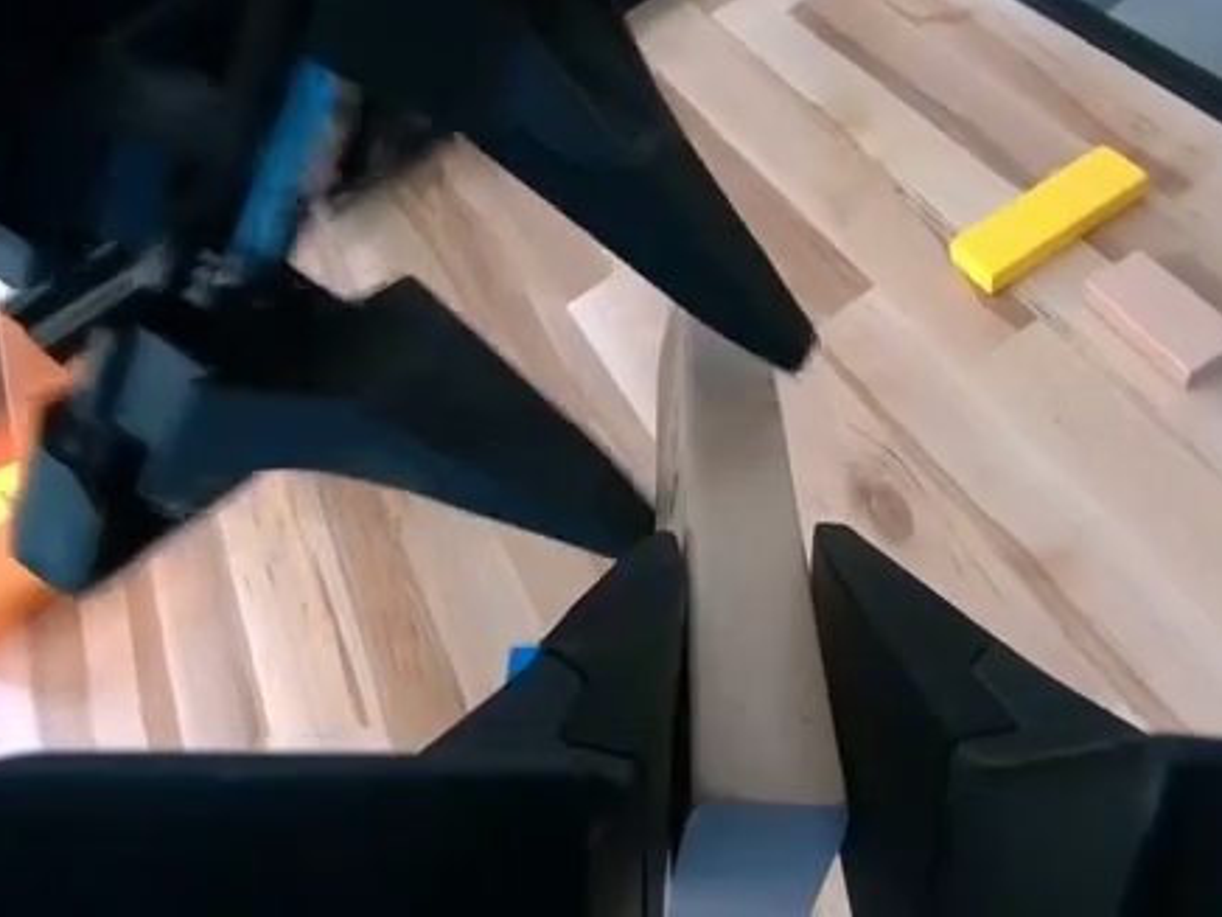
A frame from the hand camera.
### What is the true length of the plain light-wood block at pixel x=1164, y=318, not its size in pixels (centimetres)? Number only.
6.4

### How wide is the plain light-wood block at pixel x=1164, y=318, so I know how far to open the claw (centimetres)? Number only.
3.3

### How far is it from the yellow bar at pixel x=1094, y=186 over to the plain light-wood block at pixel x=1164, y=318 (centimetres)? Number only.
8.0

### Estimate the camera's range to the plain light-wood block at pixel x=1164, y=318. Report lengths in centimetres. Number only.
38.2

